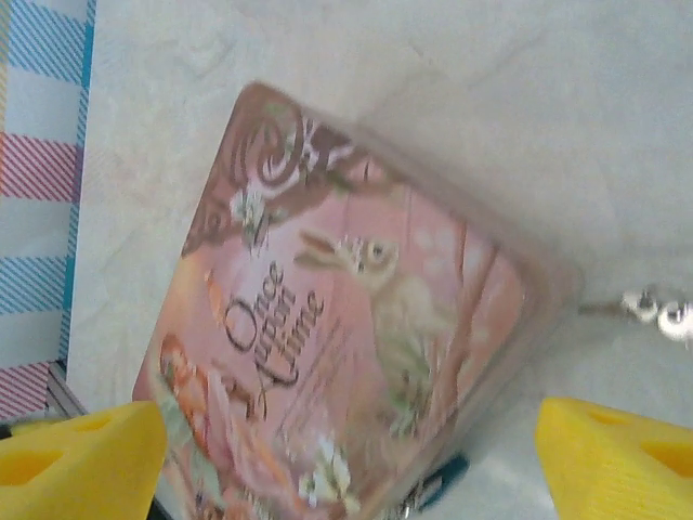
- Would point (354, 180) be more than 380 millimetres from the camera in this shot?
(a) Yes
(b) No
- (b) No
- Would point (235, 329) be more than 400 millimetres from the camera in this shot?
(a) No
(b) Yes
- (a) No
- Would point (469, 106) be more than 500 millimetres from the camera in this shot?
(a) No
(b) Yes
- (a) No
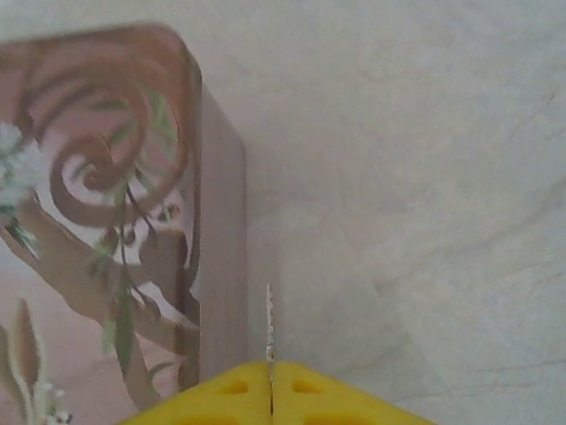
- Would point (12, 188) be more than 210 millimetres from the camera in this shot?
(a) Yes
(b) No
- (b) No
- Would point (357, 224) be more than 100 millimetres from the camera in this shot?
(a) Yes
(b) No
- (a) Yes
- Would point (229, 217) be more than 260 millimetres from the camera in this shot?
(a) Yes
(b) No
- (b) No
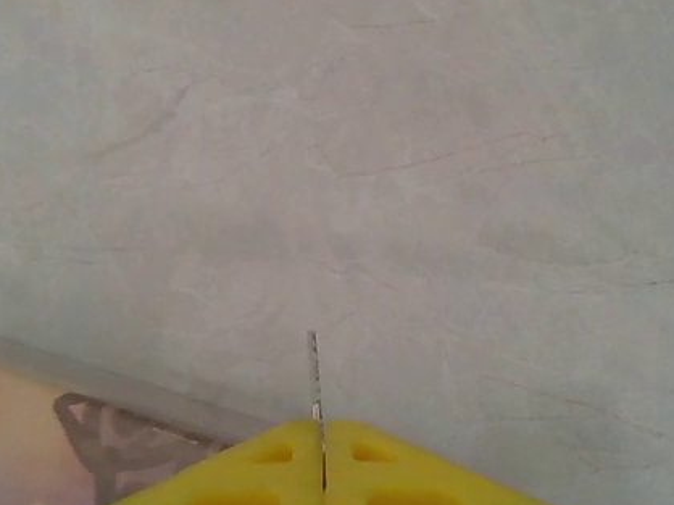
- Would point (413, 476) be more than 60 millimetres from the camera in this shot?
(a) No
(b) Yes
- (b) Yes
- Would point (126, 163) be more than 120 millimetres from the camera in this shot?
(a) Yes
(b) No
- (a) Yes
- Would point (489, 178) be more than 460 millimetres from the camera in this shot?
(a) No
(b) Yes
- (a) No
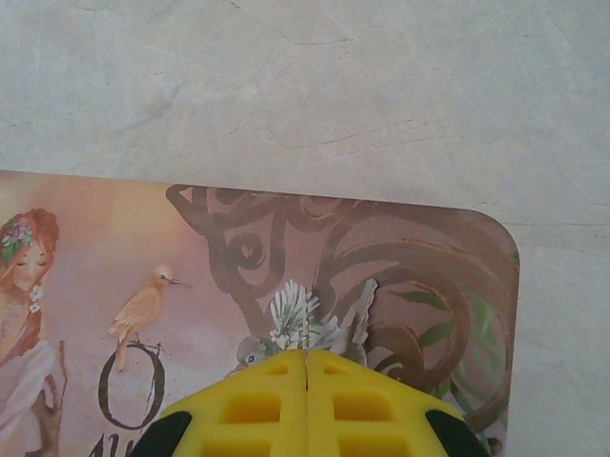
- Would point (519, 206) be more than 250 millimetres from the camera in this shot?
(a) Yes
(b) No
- (b) No
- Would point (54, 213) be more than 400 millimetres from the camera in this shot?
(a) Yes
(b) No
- (b) No
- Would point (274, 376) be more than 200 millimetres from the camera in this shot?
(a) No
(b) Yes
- (a) No
